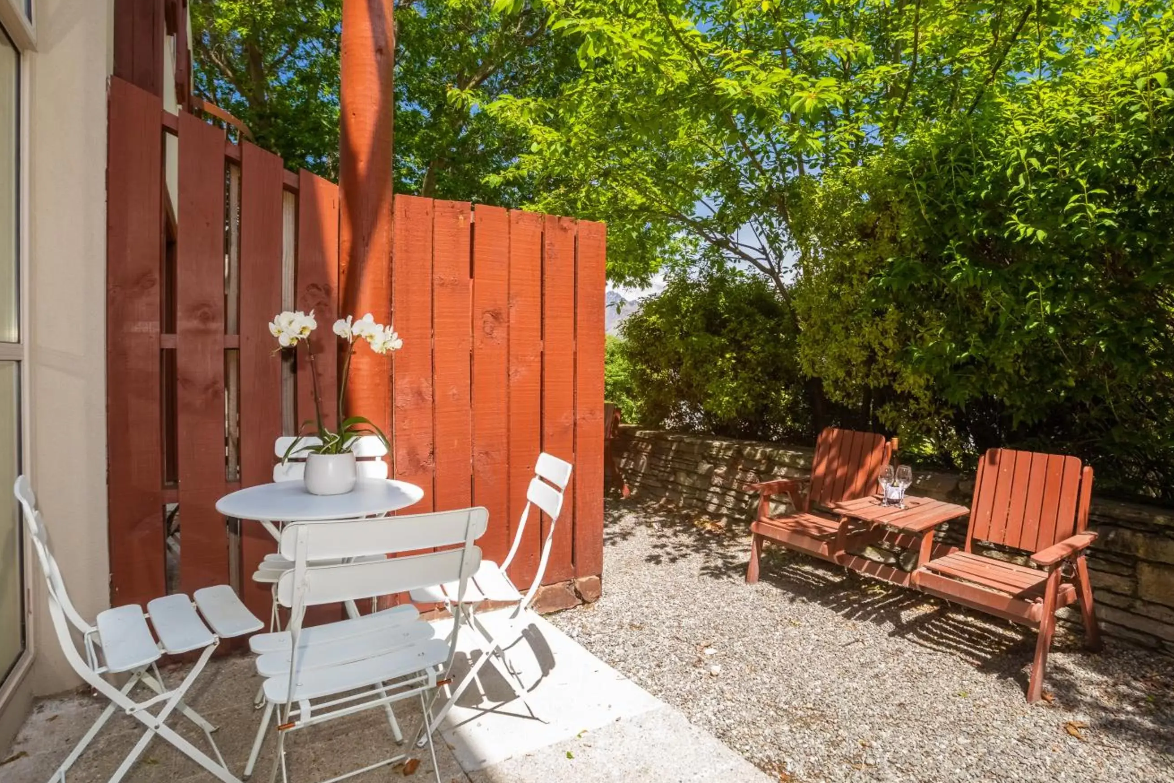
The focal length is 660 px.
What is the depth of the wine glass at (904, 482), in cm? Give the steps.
Edge pixels: (904, 464), (901, 507)
True size ≈ 24.4 cm
Size in the image = √((904 - 901)² + (507 - 464)²) = 43 px
Depth = focal length · true size / size in the image = 660 · 24.4 / 43 = 374.5 cm
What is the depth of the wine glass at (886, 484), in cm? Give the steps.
Edge pixels: (890, 464), (883, 505)
True size ≈ 24.2 cm
Size in the image = √((890 - 883)² + (505 - 464)²) = 42 px
Depth = focal length · true size / size in the image = 660 · 24.2 / 42 = 380.3 cm
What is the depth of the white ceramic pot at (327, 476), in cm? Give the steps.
Edge pixels: (304, 474), (356, 474)
True size ≈ 20.9 cm
Size in the image = 356 - 304 = 52 px
Depth = focal length · true size / size in the image = 660 · 20.9 / 52 = 265.3 cm
